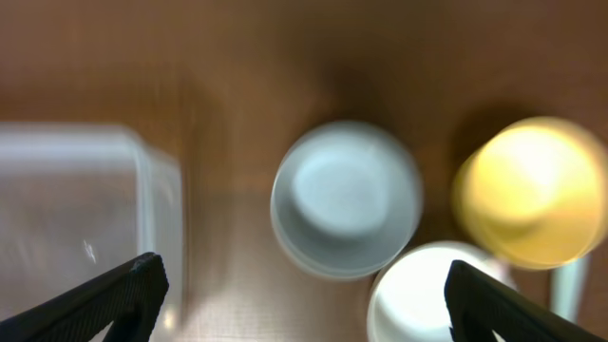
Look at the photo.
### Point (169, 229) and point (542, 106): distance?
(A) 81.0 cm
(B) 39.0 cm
(B) 39.0 cm

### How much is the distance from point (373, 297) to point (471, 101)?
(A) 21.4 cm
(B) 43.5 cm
(A) 21.4 cm

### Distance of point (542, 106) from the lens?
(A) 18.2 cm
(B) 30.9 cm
(B) 30.9 cm

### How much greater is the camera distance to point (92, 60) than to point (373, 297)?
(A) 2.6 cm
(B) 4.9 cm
(B) 4.9 cm

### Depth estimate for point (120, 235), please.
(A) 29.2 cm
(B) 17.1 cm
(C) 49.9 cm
(A) 29.2 cm

